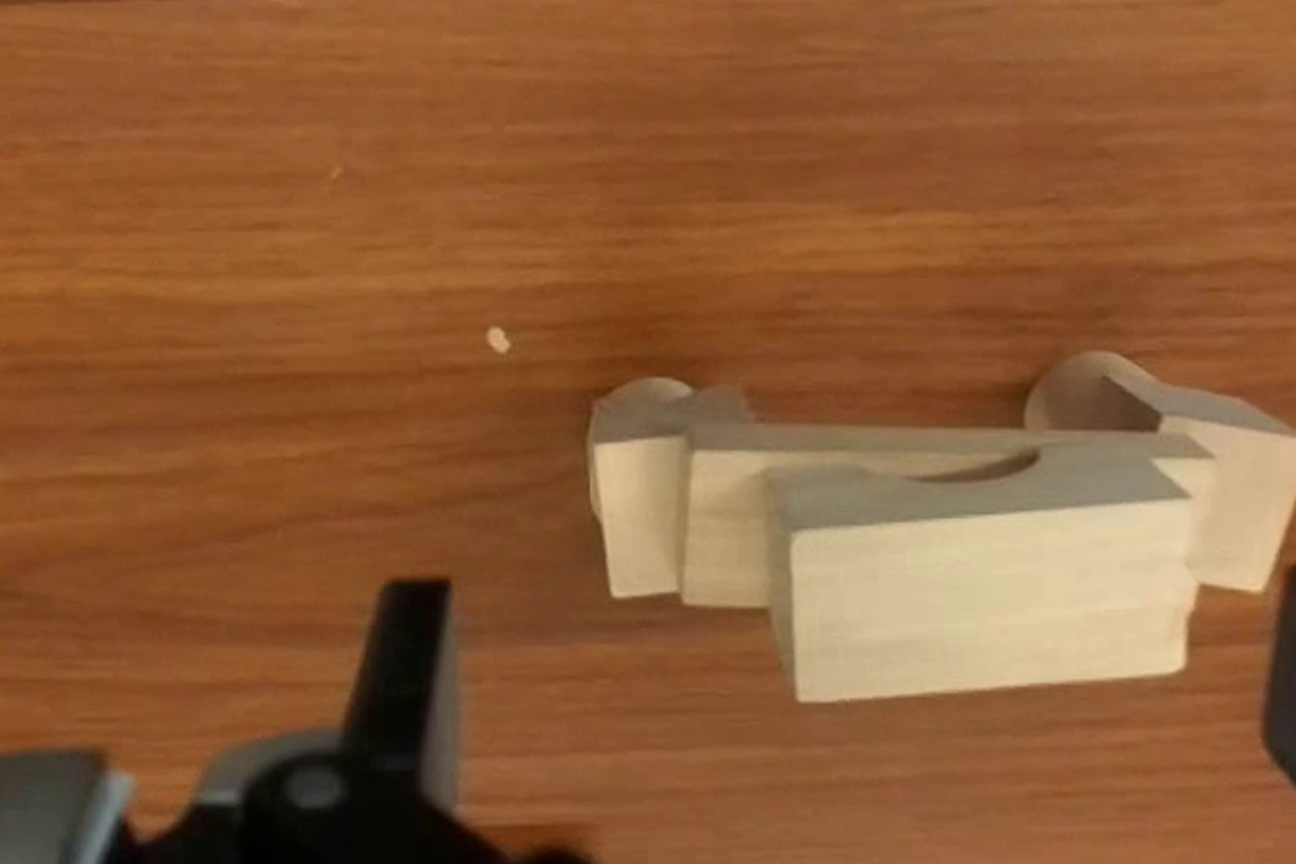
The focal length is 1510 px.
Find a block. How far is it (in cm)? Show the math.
Pixel: (957, 585)
Endpoints: (770, 590), (1188, 554)
Span in the image = sqrt((1188 - 770)^2 + (590 - 554)^2) = 420 px
Physical span ≈ 7.2 cm
Distance = focal length * physical span / span in the image = 1510 * 7.2 / 420 = 25.9 cm
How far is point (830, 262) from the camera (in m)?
0.342
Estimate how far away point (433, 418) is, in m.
0.353
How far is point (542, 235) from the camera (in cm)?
33.8
